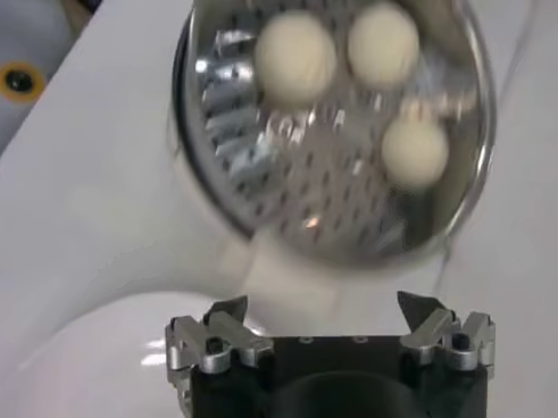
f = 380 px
Q1. Quick one: depth of pixel (209, 174)?
A1. About 311 millimetres

Q2. Along the camera's depth axis, how much farther is pixel (168, 202) than pixel (236, 214)?
A2. About 134 millimetres

Q3. What's the spatial distance between pixel (423, 168) and pixel (236, 214)?
A3. About 193 millimetres

Q4. For pixel (252, 101) and pixel (382, 284), whose distance to the camera is larger?
A4. Pixel (382, 284)

Q5. Which of pixel (423, 168) and pixel (325, 57) is at the greater distance from the camera?
A5. Pixel (423, 168)

